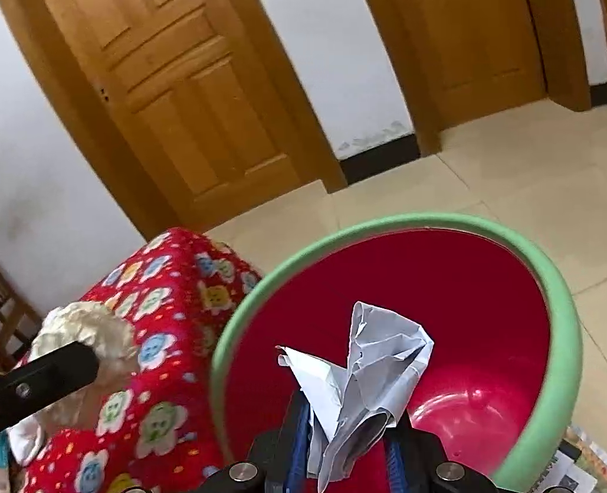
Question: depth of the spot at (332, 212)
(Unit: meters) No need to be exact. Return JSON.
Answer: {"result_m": 1.5}

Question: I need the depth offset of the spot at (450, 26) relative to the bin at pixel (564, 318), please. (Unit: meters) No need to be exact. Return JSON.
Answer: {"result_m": 1.3}

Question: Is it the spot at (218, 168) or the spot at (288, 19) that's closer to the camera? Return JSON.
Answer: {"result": "spot at (288, 19)"}

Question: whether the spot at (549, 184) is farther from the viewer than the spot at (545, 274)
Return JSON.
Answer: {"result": true}

